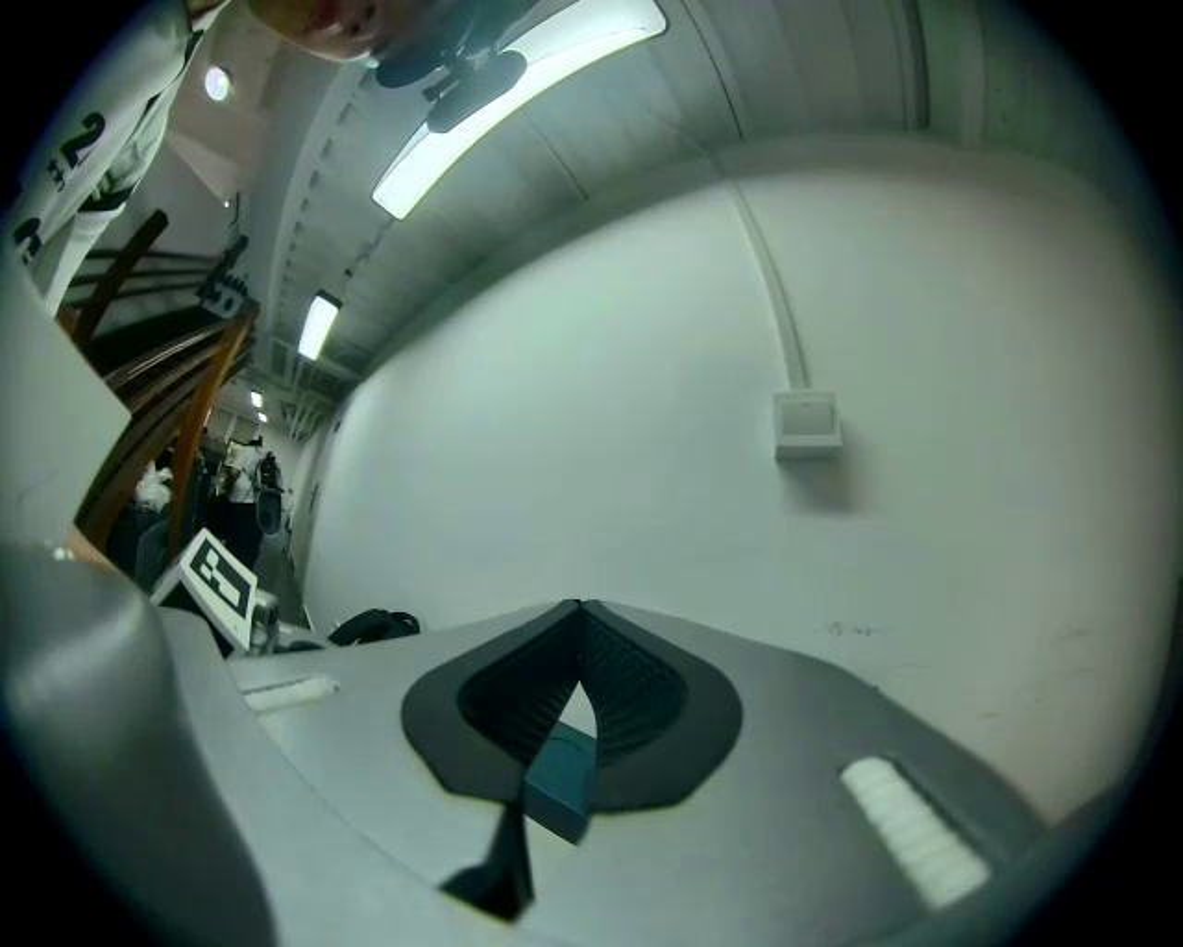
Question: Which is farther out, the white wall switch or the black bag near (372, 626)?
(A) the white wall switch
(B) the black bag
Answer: B

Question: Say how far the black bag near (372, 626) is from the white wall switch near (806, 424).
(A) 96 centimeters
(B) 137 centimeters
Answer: A

